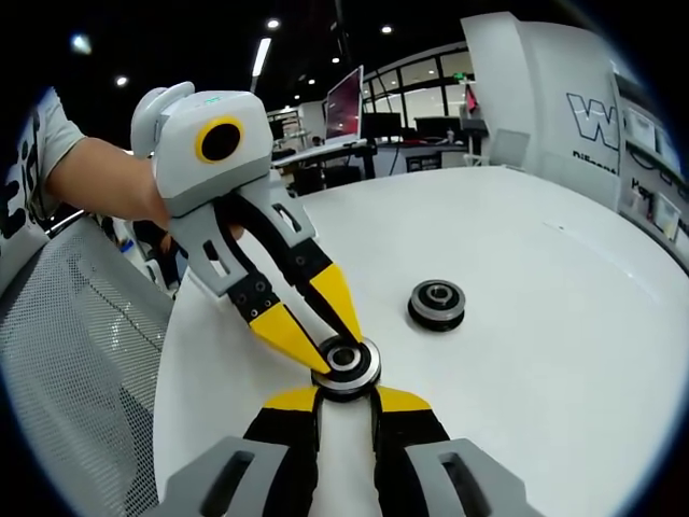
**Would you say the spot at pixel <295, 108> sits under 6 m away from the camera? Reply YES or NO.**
YES

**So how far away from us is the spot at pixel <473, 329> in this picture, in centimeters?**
14.9 cm

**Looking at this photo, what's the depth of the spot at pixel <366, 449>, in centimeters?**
9.4 cm

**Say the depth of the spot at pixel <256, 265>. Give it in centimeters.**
27.5 cm

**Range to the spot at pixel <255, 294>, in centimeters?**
11.4 cm

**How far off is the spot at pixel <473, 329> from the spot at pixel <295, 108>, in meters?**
5.669 m

